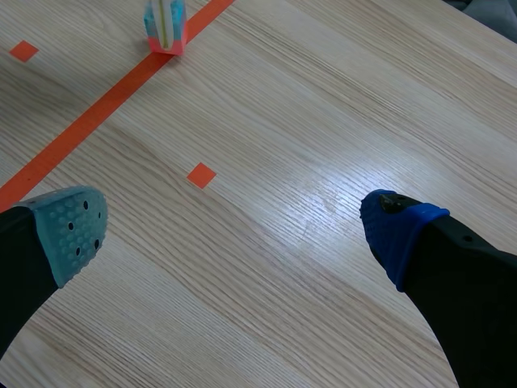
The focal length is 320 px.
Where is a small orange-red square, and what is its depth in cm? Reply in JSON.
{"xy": [202, 174], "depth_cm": 29.8}
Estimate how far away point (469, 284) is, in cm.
7.1
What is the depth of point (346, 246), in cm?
29.9
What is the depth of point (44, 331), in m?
0.24
